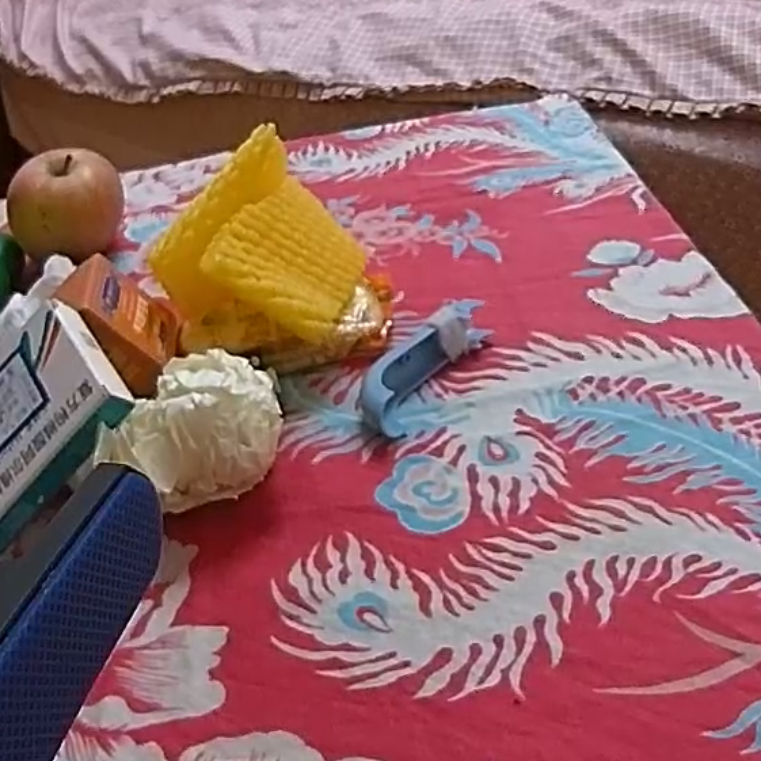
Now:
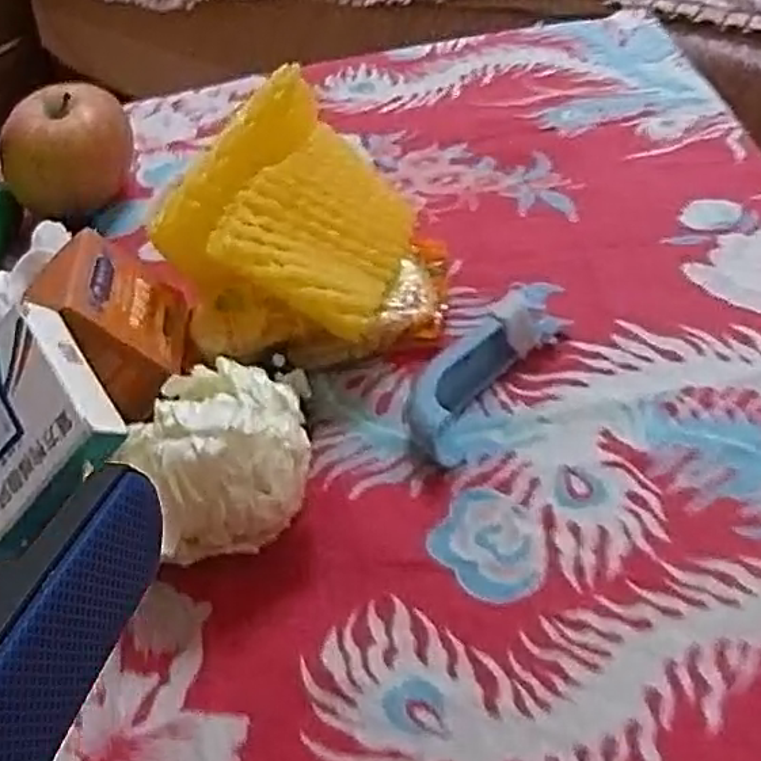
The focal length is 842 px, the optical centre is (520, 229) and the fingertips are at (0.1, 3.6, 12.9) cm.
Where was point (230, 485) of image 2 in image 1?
[219, 436]
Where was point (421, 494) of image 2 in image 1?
[369, 460]
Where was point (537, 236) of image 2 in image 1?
[468, 274]
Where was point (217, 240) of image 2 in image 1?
[209, 258]
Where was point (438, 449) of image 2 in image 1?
[384, 424]
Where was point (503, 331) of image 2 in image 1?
[437, 336]
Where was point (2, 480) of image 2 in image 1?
[27, 441]
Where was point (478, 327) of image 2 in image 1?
[416, 336]
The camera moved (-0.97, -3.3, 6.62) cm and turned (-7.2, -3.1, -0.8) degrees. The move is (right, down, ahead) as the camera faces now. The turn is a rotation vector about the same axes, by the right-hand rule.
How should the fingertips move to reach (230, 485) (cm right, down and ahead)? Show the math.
Match in image 1: (219, 436)
Lens distortion: noticeable, but triangulation still works here
Without the rotation = (219, 436) rotated by (7.2, 3.1, 0.8) degrees = (273, 320)
Disparity in y = 320 - 485 = -165 px
Pixels from centre = 320 - 229 = 91 px
Depth = (focal length * move down - pixels from centre * move ahead) / disparity = (842 * (-3.3) - 91 * 6.62) / (-165) = (-2778.6 - 602.42) / (-165) = -3381.02 / (-165) = 20.5 cm
Right of the camera: about -7.6 cm
Down from the camera: about 6.8 cm
From the fingertips = (right, down, depth) - fingertips = (-7.6, 6.8, 20.5) - (0.1, 3.6, 12.9) = (-7.7, 3.2, 7.6) cm
Would the fingertips close on that exact spot? no
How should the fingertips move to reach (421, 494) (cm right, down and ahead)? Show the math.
Match in image 1: (369, 460)
Lens distortion: small
Without the rotation = (369, 460) rotated by (7.2, 3.1, 0.8) degrees = (417, 346)
Disparity in y = 346 - 494 = -148 px
Pixels from centre = 346 - 229 = 117 px
Depth = (focal length * move down - pixels from centre * move ahead) / disparity = (842 * (-3.3) - 117 * 6.62) / (-148) = (-2778.6 - 774.54) / (-148) = -3553.14 / (-148) = 24.0 cm
Right of the camera: about -3.0 cm
Down from the camera: about 7.9 cm
From the fingertips = (right, down, depth) - fingertips = (-3.0, 7.9, 24.0) - (0.1, 3.6, 12.9) = (-3.1, 4.3, 11.1) cm
Would the fingertips close on that exact spot? no
